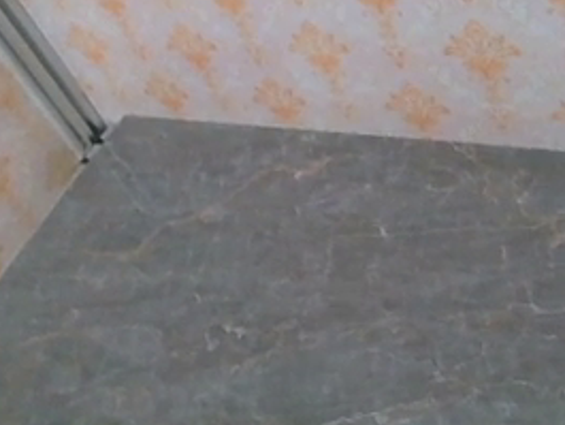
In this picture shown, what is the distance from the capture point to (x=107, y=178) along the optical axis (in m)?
0.859

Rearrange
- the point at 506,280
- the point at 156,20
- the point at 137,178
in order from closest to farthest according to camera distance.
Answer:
the point at 506,280, the point at 156,20, the point at 137,178

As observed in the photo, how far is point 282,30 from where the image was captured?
698 millimetres

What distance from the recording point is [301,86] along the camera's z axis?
0.742 meters

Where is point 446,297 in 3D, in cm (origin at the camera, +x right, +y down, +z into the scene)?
(11.8, 6.1, 59.8)

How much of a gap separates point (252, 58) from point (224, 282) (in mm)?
203

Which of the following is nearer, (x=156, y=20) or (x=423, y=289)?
(x=423, y=289)

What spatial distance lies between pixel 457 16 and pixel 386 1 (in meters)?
0.055

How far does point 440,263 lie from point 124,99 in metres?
0.436

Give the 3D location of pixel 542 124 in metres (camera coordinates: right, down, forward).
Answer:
(0.200, -0.068, 0.637)

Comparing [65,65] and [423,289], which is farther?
[65,65]

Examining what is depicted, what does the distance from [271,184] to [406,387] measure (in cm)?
25.6

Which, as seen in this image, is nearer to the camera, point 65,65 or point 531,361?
point 531,361

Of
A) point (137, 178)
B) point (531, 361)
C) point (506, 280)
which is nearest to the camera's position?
point (531, 361)

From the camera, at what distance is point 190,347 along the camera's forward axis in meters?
0.665

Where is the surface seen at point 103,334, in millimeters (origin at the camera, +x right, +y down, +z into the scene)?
(-152, 103, 713)

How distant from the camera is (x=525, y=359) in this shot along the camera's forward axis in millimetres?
542

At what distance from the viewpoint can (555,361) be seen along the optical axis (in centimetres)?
53.2

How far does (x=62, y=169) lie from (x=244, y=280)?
14.55 inches

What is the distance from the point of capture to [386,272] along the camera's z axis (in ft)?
2.082

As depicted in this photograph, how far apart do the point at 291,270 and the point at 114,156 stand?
0.970 ft

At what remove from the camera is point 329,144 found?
760 mm

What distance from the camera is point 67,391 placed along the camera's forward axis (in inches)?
26.89
